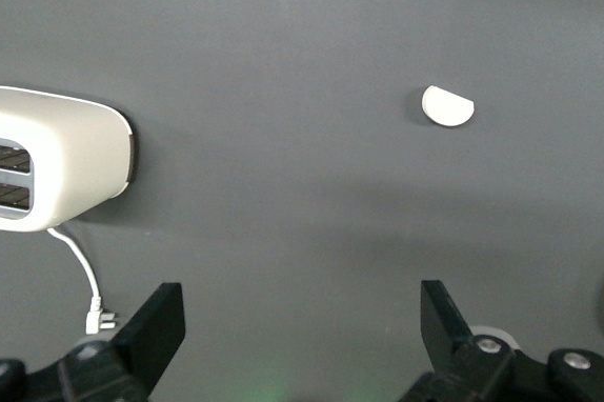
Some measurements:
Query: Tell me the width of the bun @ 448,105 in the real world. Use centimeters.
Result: 4.3 centimeters
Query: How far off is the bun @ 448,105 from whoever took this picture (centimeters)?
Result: 52.7 centimeters
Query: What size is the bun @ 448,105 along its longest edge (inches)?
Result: 2.6 inches
